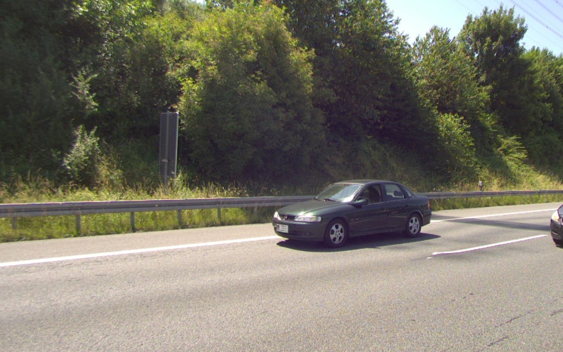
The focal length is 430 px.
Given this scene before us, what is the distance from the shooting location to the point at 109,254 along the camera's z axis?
819 cm

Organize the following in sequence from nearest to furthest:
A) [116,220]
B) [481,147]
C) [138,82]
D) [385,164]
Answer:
[116,220]
[138,82]
[385,164]
[481,147]

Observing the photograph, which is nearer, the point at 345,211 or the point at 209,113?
the point at 345,211

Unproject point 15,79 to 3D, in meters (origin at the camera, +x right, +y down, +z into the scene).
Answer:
(-10.08, -3.55, 17.11)

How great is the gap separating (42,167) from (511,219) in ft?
53.8

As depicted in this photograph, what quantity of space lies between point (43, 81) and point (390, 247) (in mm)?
12815

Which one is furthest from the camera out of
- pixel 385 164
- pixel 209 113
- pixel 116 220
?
pixel 385 164

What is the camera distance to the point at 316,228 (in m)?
8.84

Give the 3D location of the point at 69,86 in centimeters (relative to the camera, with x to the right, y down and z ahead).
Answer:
(-801, -326, 1689)

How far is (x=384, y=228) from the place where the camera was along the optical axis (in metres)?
9.83

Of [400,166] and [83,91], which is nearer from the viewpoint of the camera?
[83,91]

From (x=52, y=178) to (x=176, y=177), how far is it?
4225 mm

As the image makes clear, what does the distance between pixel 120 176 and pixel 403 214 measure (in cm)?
1053

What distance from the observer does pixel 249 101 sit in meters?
16.7

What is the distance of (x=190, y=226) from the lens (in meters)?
12.7

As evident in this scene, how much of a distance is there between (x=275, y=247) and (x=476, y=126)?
101 ft

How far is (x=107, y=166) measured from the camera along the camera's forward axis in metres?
16.0

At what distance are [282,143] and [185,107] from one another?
4296mm

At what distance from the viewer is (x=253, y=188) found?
720 inches

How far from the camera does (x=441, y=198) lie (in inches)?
812

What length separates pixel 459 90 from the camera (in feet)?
110

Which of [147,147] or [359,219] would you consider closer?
[359,219]

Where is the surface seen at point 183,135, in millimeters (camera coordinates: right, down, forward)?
(-4047, -1601, 18236)
